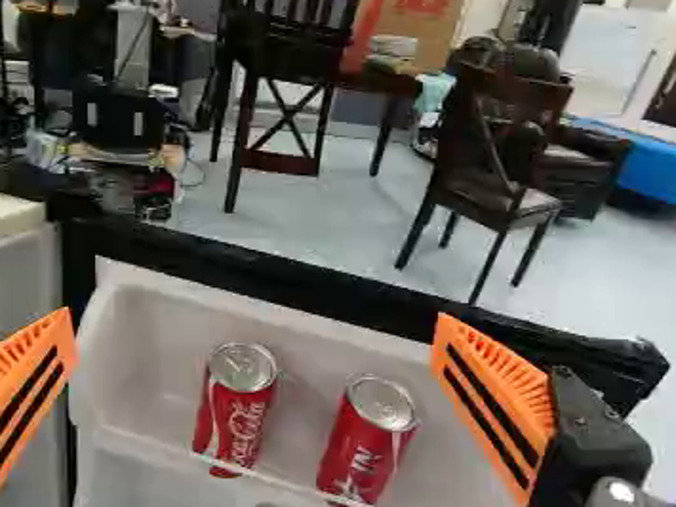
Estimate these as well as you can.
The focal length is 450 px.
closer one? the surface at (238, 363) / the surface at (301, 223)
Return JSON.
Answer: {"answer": "surface at (238, 363)"}
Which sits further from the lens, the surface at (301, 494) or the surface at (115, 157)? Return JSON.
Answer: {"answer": "surface at (115, 157)"}
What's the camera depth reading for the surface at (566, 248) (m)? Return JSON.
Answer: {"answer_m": 2.90}
